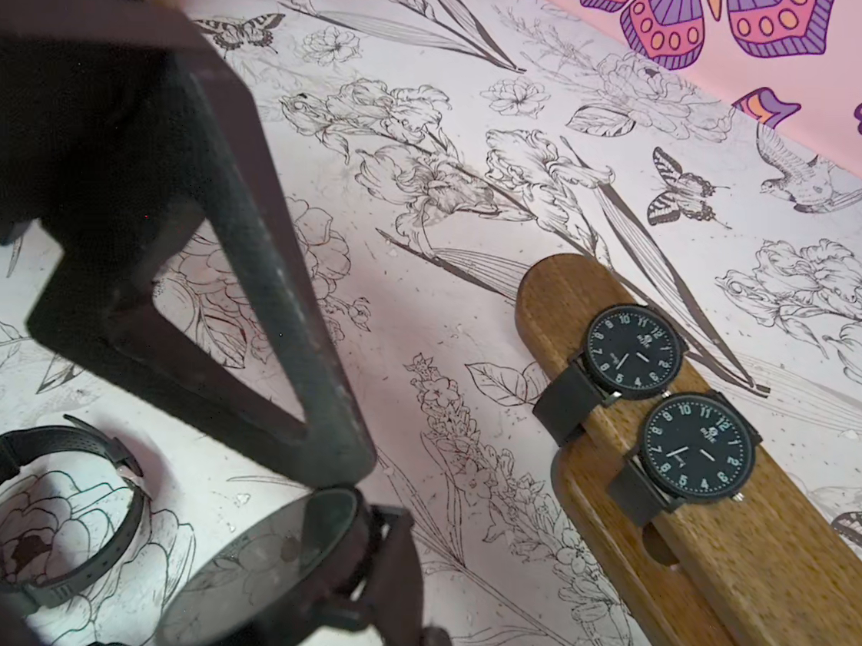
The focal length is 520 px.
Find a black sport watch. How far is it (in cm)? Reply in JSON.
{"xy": [691, 463], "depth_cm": 20.0}
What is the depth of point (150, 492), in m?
0.259
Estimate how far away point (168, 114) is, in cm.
8.9
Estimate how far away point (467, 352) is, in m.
0.322
